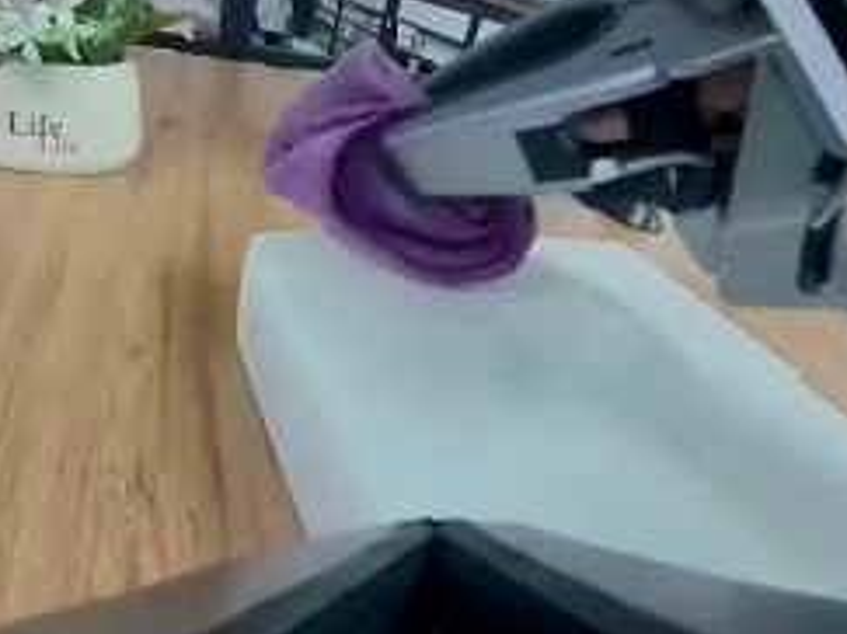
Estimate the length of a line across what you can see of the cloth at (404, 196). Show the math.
Actual span ≈ 10.4 cm
Endpoints: (302, 94), (489, 282)
Span in the image = √((489 − 302)² + (282 − 94)²) = 265 px
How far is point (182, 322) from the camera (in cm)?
24.6
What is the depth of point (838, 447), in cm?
19.0
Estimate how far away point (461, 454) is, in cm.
14.2
